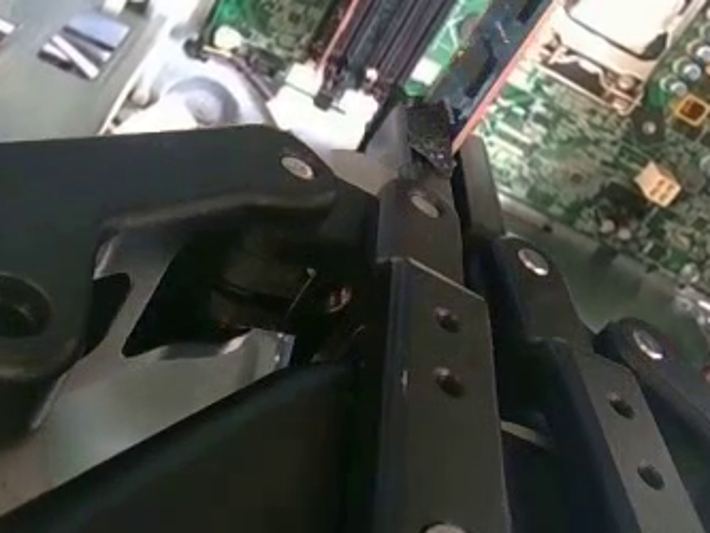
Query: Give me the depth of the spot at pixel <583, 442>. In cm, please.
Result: Roughly 9 cm
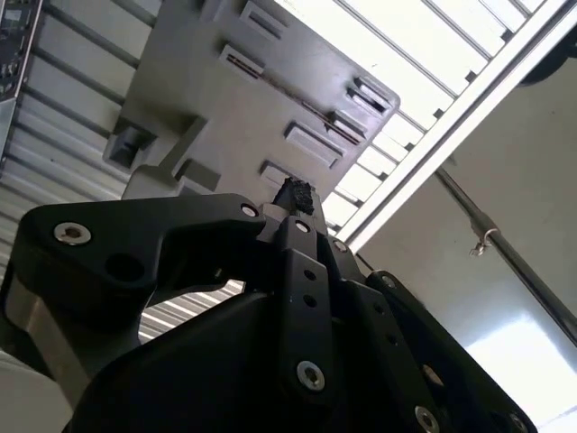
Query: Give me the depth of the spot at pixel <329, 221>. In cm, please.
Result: Roughly 41 cm
